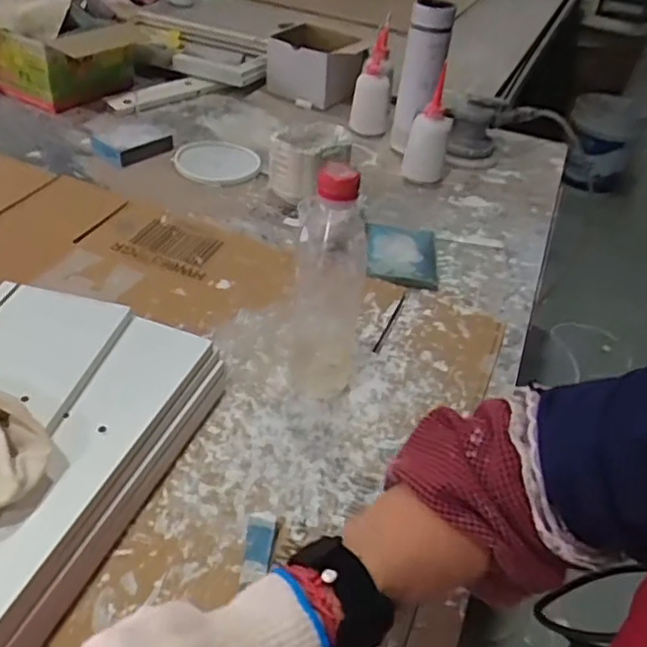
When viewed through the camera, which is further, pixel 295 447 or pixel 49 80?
pixel 49 80

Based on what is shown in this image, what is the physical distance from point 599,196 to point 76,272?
7.923ft

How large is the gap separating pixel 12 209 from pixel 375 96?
660mm

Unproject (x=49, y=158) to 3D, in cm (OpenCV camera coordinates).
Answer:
(-39.8, -24.0, 93.1)

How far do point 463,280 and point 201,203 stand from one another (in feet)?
1.287

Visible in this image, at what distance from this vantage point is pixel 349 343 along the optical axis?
665 mm

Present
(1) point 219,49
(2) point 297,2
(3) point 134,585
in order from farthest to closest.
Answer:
(2) point 297,2, (1) point 219,49, (3) point 134,585

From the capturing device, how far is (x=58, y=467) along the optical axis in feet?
1.462

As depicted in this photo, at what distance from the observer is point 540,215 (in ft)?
3.135

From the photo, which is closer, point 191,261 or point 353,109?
point 191,261

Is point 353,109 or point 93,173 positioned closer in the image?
point 93,173

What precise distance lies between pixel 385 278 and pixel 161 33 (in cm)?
93.0

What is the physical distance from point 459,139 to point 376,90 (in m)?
0.189

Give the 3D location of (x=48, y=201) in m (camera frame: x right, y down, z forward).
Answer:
(-0.349, -0.154, 0.809)

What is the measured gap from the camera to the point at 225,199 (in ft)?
2.991

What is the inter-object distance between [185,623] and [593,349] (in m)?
1.804

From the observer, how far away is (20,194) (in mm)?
788

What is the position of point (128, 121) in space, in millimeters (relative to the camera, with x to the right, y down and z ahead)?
(-311, -323, 1020)

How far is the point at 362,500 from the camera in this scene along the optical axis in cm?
52.0

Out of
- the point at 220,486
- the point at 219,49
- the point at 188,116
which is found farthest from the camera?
the point at 219,49

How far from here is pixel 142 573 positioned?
1.495ft

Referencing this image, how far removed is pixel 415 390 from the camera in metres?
0.621

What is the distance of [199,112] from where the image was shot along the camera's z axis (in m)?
1.116
